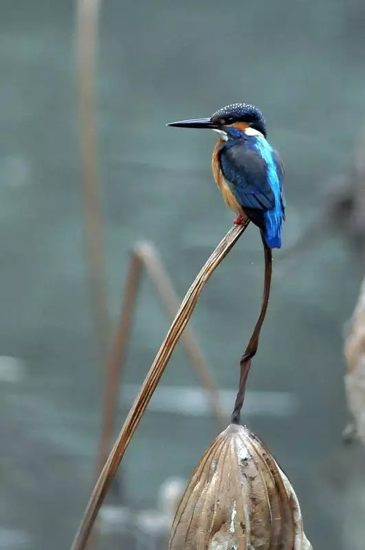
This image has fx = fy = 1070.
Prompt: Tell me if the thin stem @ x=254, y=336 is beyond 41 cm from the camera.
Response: yep

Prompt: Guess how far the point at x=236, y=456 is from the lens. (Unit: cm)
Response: 81.4 cm

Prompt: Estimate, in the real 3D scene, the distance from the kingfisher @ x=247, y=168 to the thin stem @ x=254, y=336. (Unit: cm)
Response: 12.7 cm

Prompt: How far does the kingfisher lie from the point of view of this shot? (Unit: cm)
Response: 79.7 cm

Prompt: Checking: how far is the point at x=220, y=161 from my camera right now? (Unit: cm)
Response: 81.7 cm

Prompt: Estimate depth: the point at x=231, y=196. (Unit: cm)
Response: 80.0 cm

